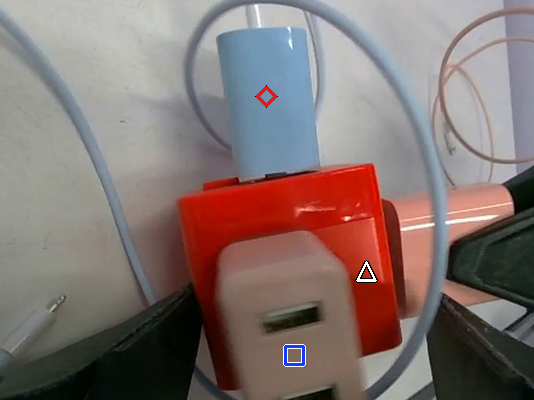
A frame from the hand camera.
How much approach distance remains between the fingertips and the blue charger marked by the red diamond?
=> approx. 3.4 cm
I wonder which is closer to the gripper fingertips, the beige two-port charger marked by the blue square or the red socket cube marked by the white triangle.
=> the red socket cube
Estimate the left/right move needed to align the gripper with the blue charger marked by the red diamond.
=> left: 1.3 cm
